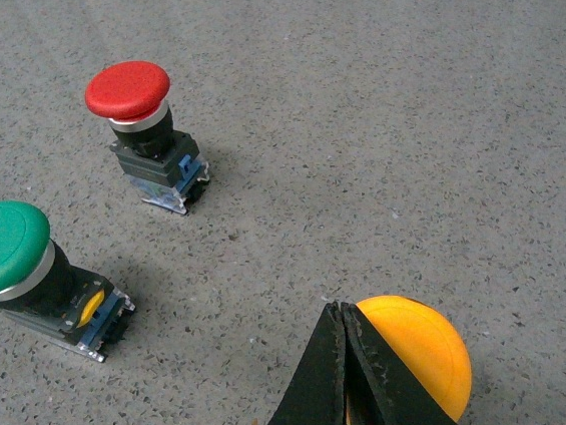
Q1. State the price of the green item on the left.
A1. Can't tell from the photo

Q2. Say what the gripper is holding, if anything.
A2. Nothing clearly held

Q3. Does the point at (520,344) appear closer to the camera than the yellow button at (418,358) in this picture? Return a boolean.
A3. false

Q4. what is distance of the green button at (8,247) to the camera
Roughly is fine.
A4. approximately 13cm

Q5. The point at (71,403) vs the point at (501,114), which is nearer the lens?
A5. the point at (71,403)

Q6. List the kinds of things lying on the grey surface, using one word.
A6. Buttons

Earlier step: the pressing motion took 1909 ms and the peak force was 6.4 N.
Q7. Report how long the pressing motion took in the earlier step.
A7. The pressing motion took 1909 ms.

